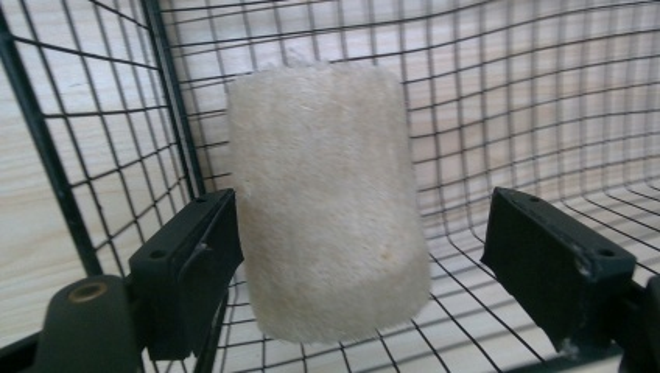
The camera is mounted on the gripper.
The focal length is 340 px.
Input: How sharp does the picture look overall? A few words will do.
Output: Slightly soft and grainy
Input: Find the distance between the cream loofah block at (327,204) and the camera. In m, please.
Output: About 0.092 meters.
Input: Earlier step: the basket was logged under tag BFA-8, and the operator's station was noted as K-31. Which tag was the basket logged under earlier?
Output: The basket was logged under tag BFA-8.
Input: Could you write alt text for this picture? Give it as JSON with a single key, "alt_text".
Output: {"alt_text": "A fuzzy cream-colored block in a dark wire basket, seen between two black gripper jaws."}
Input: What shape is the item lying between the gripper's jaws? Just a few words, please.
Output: Rectangular with rounded corners
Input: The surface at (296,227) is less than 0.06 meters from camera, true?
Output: No.
